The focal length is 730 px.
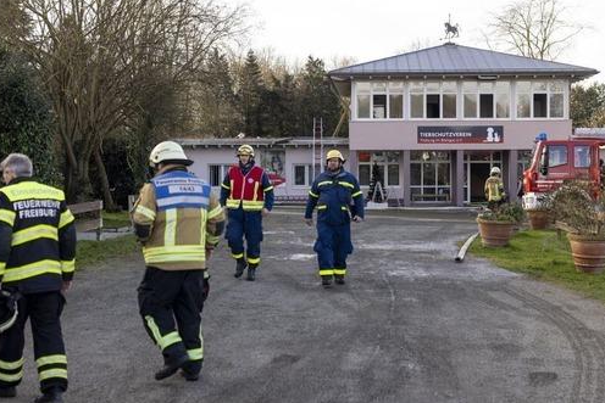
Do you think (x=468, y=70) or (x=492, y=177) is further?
(x=468, y=70)

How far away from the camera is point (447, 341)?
22.3 ft

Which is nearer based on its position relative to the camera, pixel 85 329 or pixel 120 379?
pixel 120 379

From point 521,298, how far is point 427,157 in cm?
2859

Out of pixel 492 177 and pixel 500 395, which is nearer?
pixel 500 395

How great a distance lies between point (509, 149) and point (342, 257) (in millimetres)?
27274

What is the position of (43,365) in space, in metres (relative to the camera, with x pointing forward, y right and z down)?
(4.93, -1.72, 1.09)

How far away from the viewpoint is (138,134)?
86.4ft

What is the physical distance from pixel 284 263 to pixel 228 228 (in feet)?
6.90

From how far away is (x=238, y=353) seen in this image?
20.8 feet

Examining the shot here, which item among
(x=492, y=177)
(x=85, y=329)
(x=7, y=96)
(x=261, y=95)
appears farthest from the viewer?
(x=261, y=95)

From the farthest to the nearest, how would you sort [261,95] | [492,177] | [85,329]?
[261,95] > [492,177] > [85,329]

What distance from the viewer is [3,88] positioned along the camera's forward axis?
48.3 ft

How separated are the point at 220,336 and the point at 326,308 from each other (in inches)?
69.9

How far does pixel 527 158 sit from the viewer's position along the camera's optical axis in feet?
119

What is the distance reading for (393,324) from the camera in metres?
7.54

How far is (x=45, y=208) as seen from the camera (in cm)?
510

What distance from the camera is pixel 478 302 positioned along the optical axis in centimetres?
898

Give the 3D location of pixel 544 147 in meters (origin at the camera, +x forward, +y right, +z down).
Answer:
(21.34, 7.11, -1.58)

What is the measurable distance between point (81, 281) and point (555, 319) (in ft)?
21.5

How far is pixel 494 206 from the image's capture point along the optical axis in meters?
17.4

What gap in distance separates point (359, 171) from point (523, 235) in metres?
19.6

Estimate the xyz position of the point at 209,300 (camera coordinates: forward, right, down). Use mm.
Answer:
(8951, -1132, 1199)
